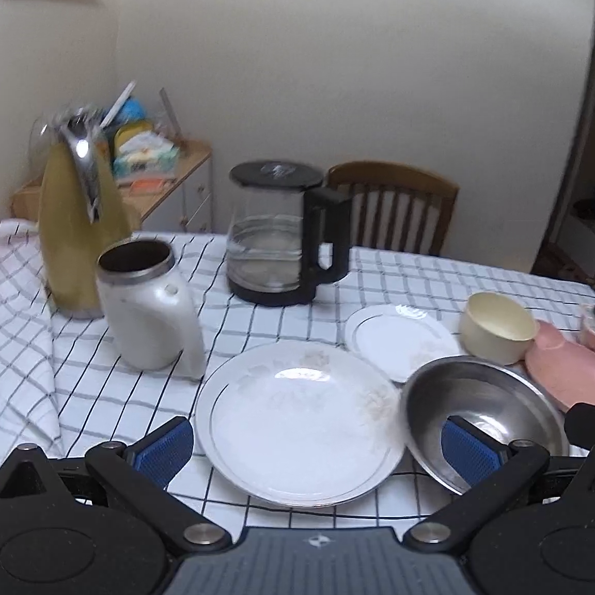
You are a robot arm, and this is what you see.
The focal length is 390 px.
[request] What's the real length of the black handle at <321, 203>, longest dimension, in cm? Roughly is fine.
[reply] ~12 cm
[request] Is it the steel bowl at <484, 392> or the white mug at <145, 296> that's farther from the camera?
[reply] the steel bowl
